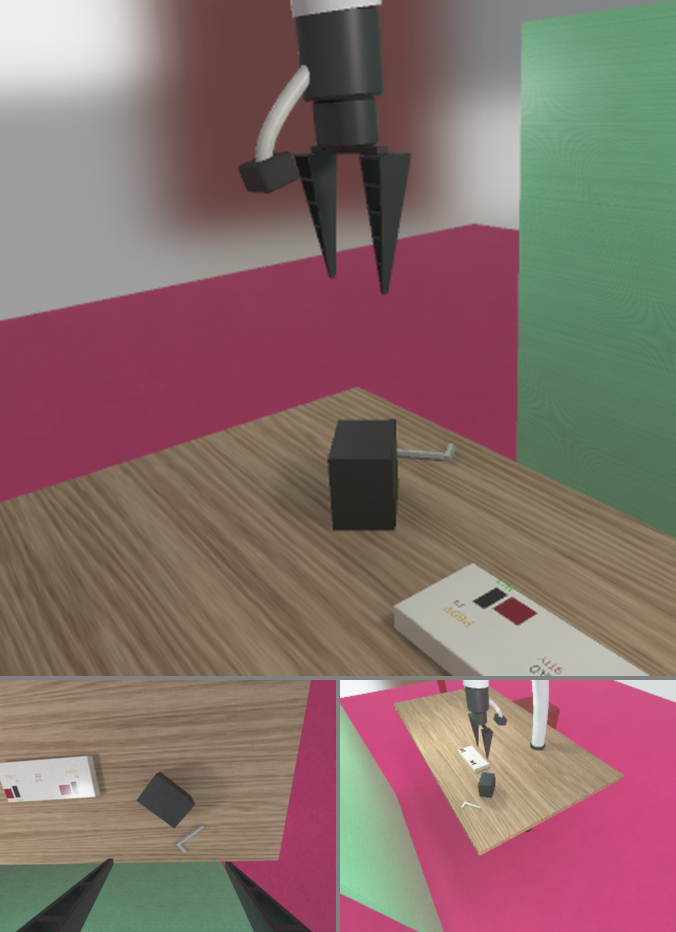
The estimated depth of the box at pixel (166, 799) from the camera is 25.1 centimetres.
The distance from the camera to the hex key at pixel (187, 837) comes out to 34.4 centimetres.
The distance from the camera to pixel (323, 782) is 114.0 centimetres.
